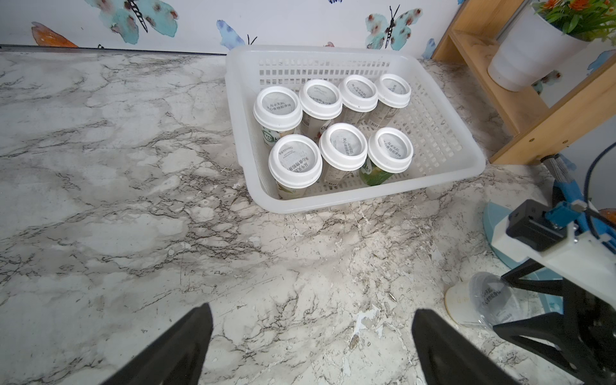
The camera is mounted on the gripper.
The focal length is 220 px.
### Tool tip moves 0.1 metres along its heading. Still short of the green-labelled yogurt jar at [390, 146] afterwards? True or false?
True

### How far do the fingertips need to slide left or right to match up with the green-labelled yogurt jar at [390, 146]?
4.7 inches right

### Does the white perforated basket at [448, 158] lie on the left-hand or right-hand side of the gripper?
Right

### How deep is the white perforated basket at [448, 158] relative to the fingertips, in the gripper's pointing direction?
10.5 inches

